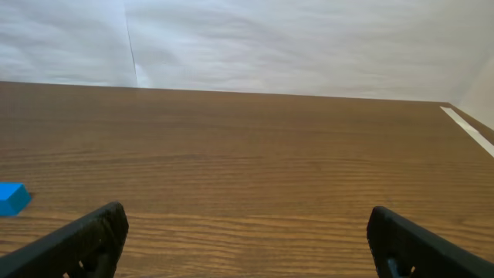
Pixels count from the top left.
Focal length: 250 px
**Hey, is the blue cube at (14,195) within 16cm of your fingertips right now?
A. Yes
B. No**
B.

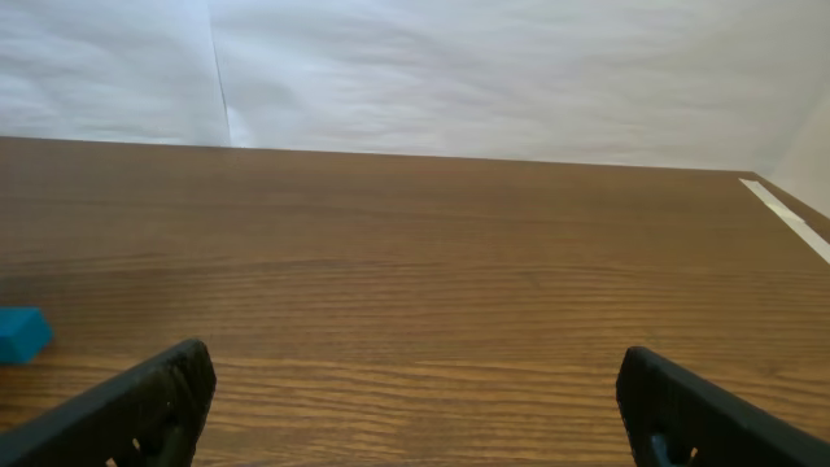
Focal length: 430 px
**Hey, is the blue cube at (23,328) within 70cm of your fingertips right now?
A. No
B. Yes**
B.

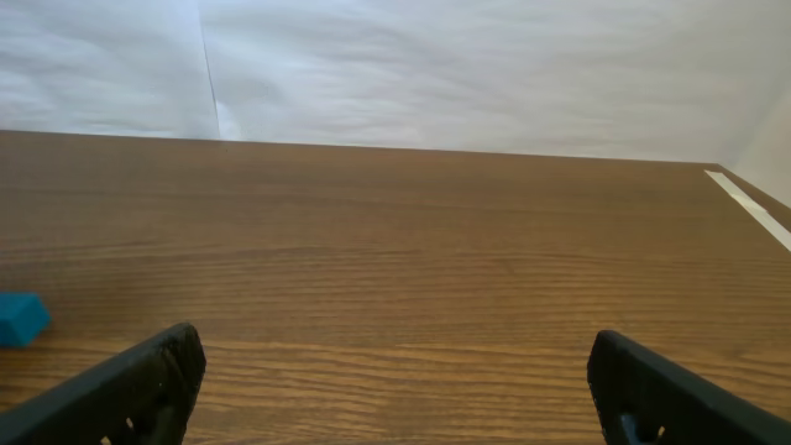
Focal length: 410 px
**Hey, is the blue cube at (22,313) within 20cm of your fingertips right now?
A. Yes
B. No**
B.

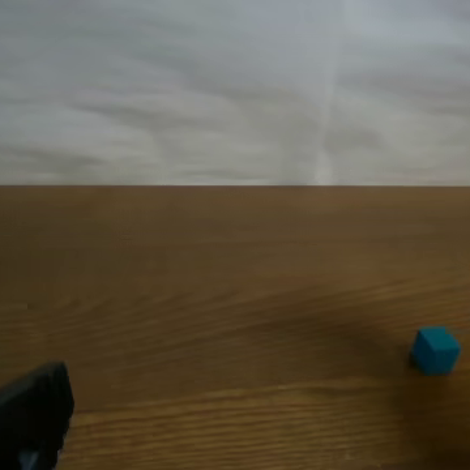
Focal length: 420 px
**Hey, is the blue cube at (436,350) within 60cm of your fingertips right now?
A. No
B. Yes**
B.

